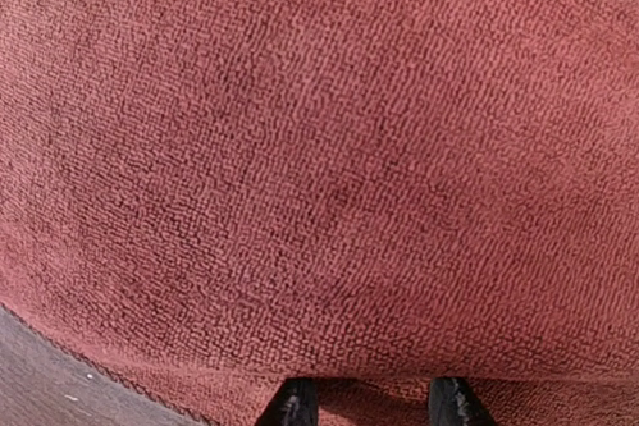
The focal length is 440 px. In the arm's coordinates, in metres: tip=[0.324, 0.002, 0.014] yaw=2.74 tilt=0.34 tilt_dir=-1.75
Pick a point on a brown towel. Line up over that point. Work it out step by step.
Brown towel: pixel (300, 114)
Spot straight below the gripper: (375, 386)
Gap right in the image: about -0.013 m
Gap up in the image: about 0.064 m
Image right, in the arm's axes = (cos(yaw), sin(yaw)) = (cos(2.74), sin(2.74)) = (-0.920, 0.391)
Image up, in the arm's axes = (-sin(yaw), cos(yaw)) = (-0.391, -0.920)
Move = gap right * image right + gap up * image up = -0.013 * (-0.920, 0.391) + 0.064 * (-0.391, -0.920) = (-0.013, -0.064) m
New position = tip + move = (0.324, 0.002) + (-0.013, -0.064) = (0.311, -0.062) m
Distance to move = sqrt((-0.013)^2 + (-0.064)^2) = 0.065 m
Lined up to begin with (within 0.02 m)? 0.065 >= 0.02, so no
